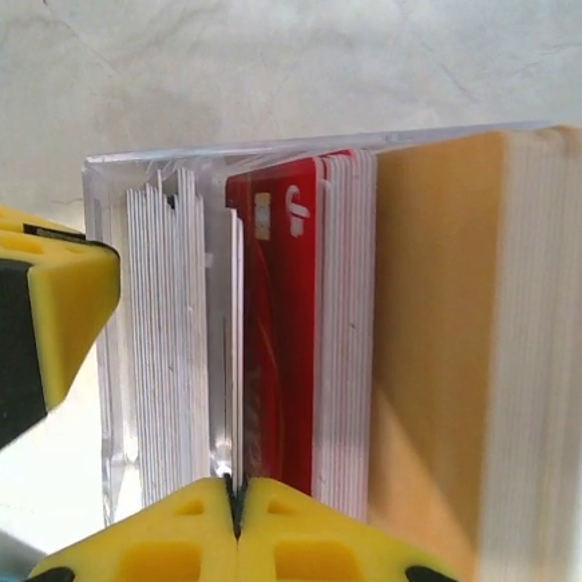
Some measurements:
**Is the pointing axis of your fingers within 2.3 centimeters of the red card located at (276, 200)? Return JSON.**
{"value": false}

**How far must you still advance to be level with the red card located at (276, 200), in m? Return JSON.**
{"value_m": 0.040}

